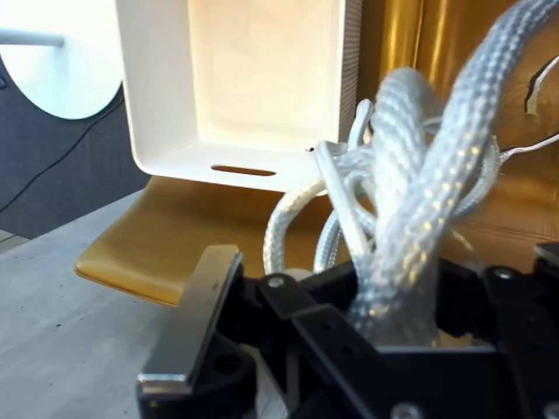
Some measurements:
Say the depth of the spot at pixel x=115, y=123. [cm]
Around 166.5 cm

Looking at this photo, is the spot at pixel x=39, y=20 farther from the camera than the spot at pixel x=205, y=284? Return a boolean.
True

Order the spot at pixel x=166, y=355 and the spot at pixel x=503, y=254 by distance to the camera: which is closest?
The spot at pixel x=166, y=355

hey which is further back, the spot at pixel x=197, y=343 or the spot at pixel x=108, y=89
The spot at pixel x=108, y=89

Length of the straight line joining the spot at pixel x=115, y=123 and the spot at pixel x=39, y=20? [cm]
Around 44.8 cm

